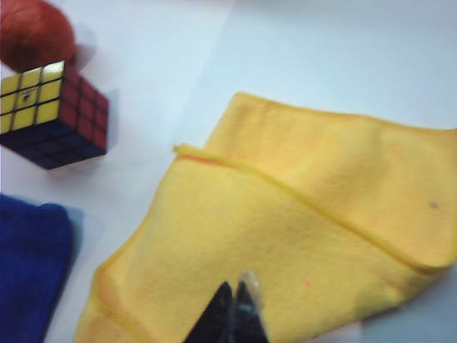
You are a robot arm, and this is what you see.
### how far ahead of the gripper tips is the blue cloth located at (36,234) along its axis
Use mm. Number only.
127

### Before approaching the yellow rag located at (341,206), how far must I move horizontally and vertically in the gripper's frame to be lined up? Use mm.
right by 51, down by 77

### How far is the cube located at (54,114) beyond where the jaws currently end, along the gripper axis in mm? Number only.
173

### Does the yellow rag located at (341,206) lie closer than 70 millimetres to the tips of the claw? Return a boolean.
false

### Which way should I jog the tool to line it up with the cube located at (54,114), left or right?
left

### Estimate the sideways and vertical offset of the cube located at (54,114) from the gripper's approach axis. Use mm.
left by 147, down by 42

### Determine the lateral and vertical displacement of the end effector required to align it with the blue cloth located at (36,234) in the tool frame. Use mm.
left by 158, down by 112

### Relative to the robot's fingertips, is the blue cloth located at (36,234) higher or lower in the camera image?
higher

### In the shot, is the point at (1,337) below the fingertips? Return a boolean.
true

